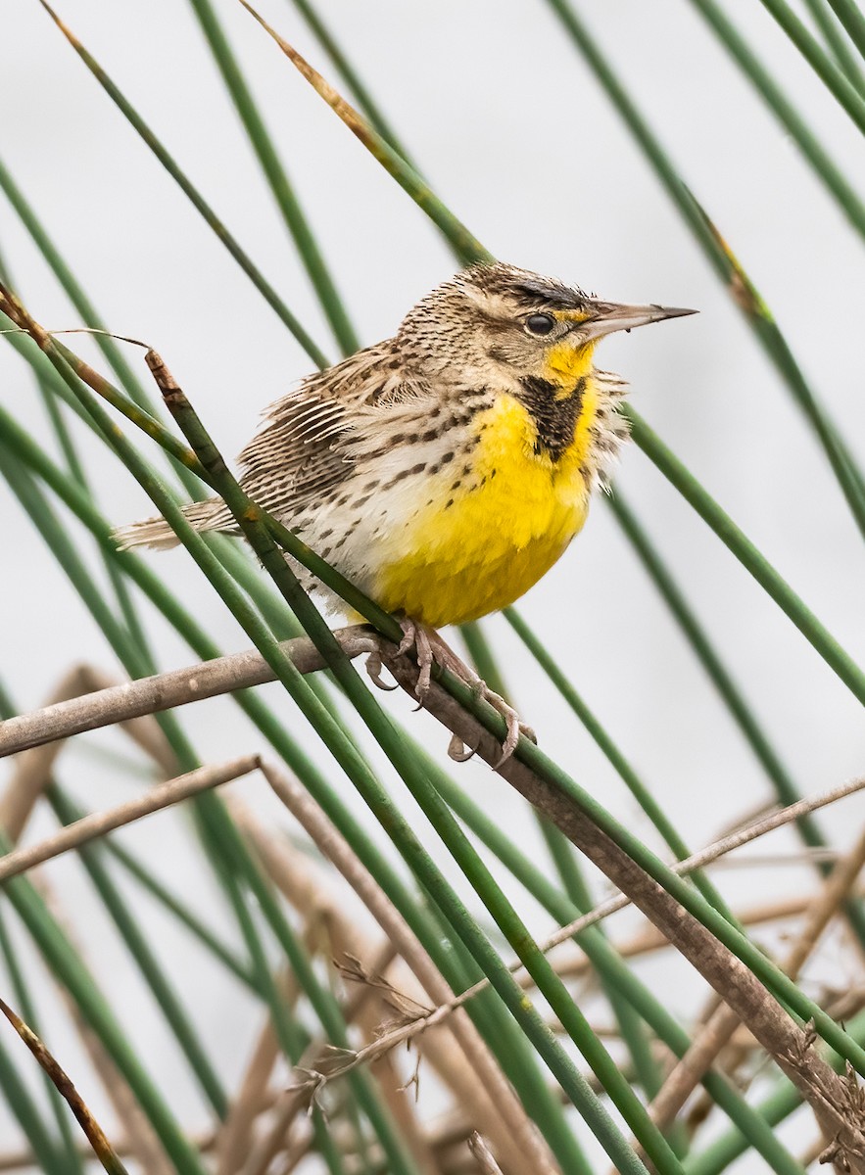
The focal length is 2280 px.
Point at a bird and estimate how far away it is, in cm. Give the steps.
Position in the image: (445, 454)
Endpoints: (120, 544), (684, 309)
Apparent size = √((684 - 120)² + (544 - 309)²) = 611 px
Real size ≈ 18.0 cm
Distance = focal length × real size / apparent size = 2280 × 18.0 / 611 = 67.2 cm
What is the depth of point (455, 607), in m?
0.654
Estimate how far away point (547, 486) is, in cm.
65.6
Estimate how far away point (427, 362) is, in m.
0.690
